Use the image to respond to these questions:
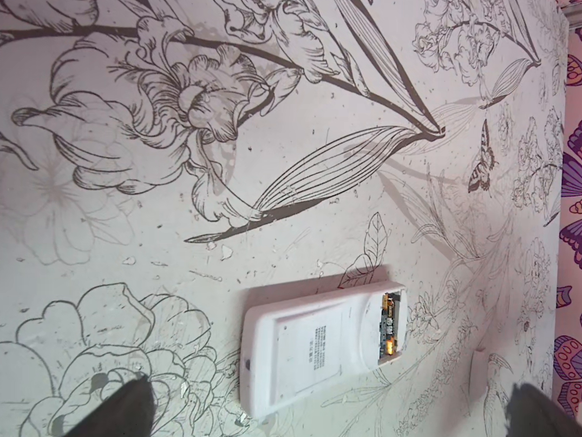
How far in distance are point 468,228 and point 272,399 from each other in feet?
0.947

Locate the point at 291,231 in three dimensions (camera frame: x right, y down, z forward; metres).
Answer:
(0.001, 0.007, 0.233)

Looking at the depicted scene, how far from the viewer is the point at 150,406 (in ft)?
0.337

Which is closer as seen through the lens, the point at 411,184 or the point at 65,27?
the point at 65,27

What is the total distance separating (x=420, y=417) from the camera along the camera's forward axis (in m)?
0.346

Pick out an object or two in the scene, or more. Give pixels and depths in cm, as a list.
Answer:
- white remote control [313,346]: 22.8 cm
- batteries [392,329]: 28.4 cm

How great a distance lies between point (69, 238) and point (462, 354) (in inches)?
15.41

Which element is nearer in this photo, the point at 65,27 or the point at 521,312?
the point at 65,27

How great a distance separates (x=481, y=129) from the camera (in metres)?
0.400

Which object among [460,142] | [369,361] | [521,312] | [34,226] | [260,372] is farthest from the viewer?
[521,312]

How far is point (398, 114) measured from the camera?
29.7cm

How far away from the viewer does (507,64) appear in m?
0.441

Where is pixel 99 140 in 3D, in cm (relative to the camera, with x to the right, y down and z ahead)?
(-8.0, -3.1, 16.3)

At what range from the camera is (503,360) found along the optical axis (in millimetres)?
482

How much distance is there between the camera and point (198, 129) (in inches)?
7.46

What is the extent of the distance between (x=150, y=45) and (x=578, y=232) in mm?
798

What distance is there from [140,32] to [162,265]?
0.101 m

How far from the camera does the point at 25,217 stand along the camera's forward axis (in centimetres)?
15.0
